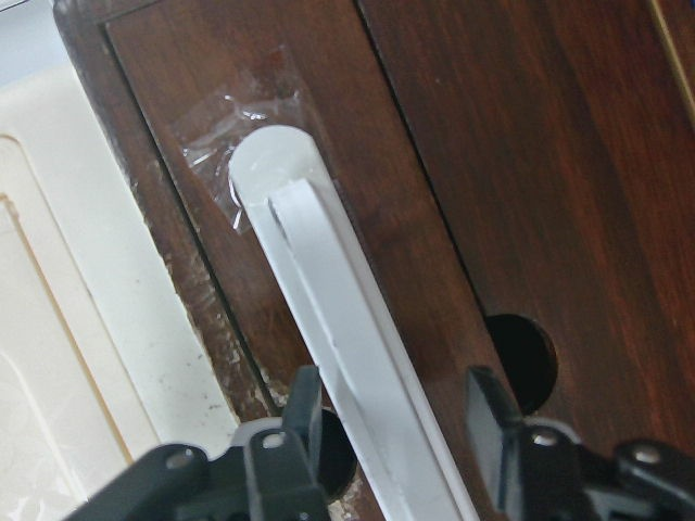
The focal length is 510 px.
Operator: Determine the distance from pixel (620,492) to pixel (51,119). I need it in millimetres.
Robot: ~187 mm.
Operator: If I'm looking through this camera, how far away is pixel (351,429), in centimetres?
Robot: ~15.8 cm.
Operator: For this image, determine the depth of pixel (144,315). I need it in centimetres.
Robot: ~16.9 cm.
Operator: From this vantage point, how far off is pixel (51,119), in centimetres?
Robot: ~16.4 cm.
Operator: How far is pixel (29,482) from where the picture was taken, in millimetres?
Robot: ~170 mm.
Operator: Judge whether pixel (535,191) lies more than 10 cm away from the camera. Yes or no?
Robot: Yes.
